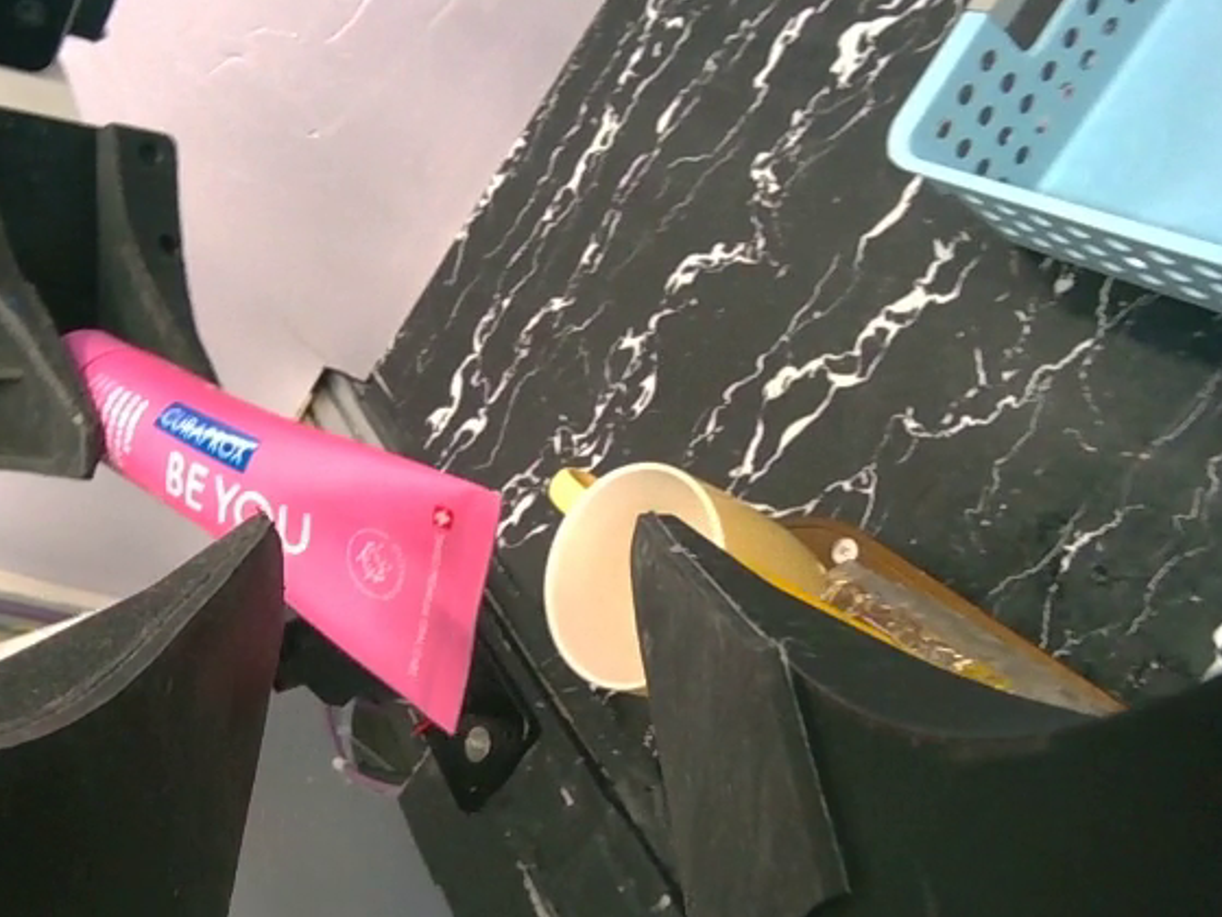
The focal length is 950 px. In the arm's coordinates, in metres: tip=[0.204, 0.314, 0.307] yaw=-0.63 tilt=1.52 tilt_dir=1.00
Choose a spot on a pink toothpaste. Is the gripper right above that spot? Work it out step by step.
Pink toothpaste: at (300, 509)
Where the gripper would land: (1124, 799)
Offset right in the picture: about -0.040 m
Offset up in the picture: about 0.018 m
Picture right, in the arm's axes = (cos(yaw), sin(yaw)) = (cos(-0.63), sin(-0.63)) = (0.808, -0.589)
Picture up, in the arm's axes = (-sin(yaw), cos(yaw)) = (0.589, 0.808)
Move = offset right * picture right + offset up * picture up = -0.040 * (0.808, -0.589) + 0.018 * (0.589, 0.808) = (-0.022, 0.038) m
New position = tip + move = (0.204, 0.314) + (-0.022, 0.038) = (0.182, 0.352) m
Distance to move = sqrt((-0.022)^2 + 0.038^2) = 0.044 m
Lined up (within 0.02 m)? 0.044 >= 0.02, so no
